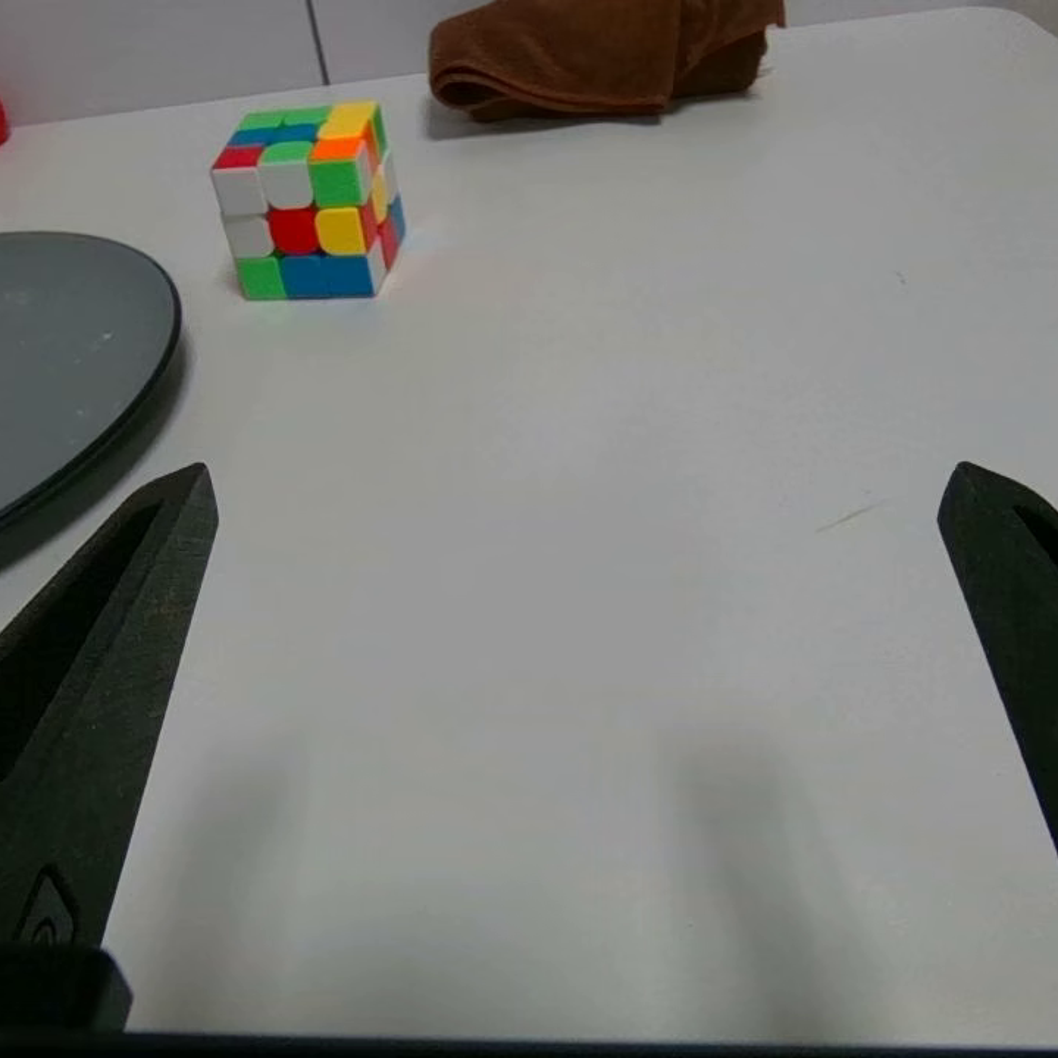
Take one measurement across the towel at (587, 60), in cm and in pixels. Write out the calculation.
Real size ~ 16.9 cm
Edges: (429, 60), (758, 60)
Size in the image = 758 - 429 = 329 px
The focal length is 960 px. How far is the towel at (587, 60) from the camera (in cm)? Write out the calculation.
Depth = focal length * real size / size in the image = 960 * 16.9 / 329 = 49.3 cm
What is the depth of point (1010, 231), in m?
0.371
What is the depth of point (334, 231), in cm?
36.9
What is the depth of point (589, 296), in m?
0.367
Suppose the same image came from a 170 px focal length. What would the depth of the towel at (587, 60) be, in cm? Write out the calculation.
Depth = focal length * real size / size in the image = 170 * 16.9 / 329 = 8.7 cm
